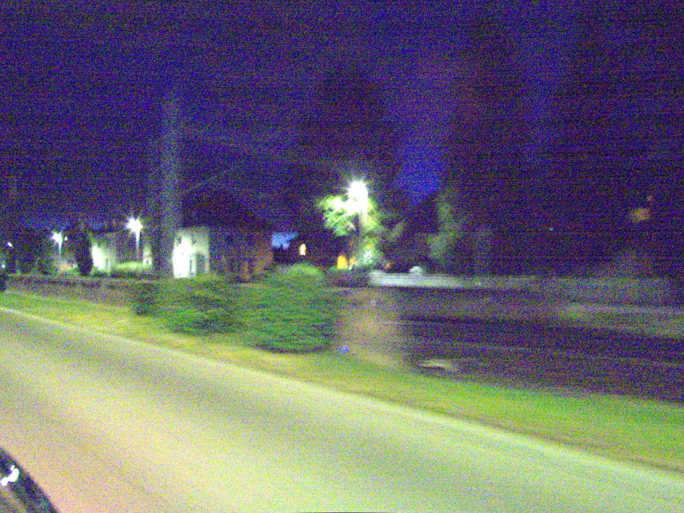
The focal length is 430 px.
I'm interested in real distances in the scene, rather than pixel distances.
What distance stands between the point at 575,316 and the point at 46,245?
53.6 meters

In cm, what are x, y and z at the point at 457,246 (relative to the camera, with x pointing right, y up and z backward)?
(590, 52, -2176)

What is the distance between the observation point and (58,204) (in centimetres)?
2554

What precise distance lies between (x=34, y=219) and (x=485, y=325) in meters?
40.0

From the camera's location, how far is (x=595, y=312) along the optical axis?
1282cm

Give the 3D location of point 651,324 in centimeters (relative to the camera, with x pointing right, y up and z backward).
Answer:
(834, -178, -1139)

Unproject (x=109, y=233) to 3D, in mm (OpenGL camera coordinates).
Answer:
(-33903, 3276, -62619)

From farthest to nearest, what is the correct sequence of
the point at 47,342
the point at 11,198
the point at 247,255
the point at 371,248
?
the point at 247,255 > the point at 371,248 > the point at 11,198 > the point at 47,342

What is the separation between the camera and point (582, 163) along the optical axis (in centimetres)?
1835

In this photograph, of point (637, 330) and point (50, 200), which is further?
point (50, 200)

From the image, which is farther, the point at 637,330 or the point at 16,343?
the point at 637,330

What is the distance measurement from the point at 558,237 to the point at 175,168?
18.1 metres

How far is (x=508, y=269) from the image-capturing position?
20.5 metres

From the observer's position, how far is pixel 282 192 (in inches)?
1118

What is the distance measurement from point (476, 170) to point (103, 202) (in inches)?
900

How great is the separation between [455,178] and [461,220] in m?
2.04

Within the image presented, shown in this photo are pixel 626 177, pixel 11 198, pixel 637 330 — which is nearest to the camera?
pixel 637 330

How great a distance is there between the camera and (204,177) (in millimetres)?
14929

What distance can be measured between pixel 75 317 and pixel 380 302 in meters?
9.34

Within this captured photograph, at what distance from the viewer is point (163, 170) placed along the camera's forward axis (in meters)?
11.8

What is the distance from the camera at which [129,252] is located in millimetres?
61605

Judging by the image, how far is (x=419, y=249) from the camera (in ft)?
139

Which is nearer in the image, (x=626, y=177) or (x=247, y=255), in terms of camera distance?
(x=626, y=177)
